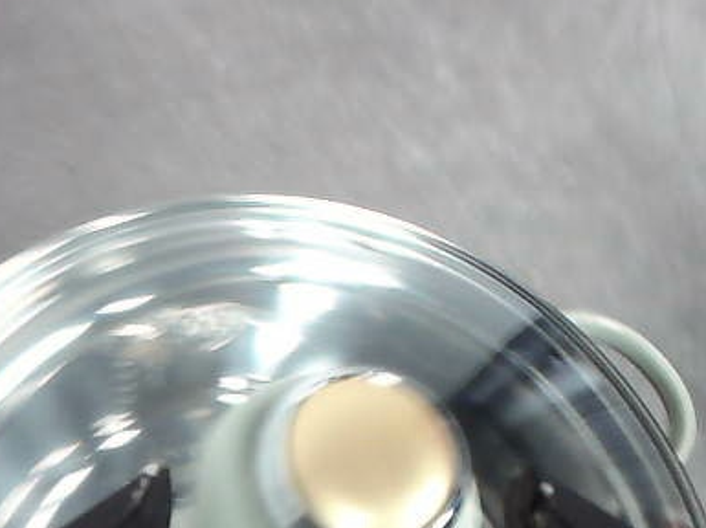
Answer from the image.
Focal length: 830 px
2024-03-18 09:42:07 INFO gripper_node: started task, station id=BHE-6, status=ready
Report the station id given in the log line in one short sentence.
The station id is BHE-6.
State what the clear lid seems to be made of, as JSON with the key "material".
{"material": "glass"}
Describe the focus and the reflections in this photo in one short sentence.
The photo is rather blurry, with bright reflections on the shiny lid.
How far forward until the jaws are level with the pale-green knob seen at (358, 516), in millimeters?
34 mm
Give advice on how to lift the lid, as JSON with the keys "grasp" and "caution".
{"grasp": "grip the knob from both sides and lift straight up", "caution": "the lid looks like glass, so avoid knocking it"}
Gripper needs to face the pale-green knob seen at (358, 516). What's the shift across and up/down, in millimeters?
right: 4 mm, down: 27 mm
